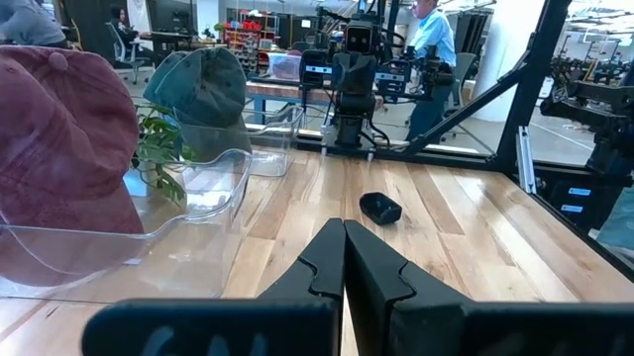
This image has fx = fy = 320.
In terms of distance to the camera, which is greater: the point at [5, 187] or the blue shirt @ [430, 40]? The blue shirt @ [430, 40]
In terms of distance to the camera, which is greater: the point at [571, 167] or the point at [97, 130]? The point at [571, 167]
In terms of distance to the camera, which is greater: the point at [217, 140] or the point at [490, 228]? The point at [217, 140]
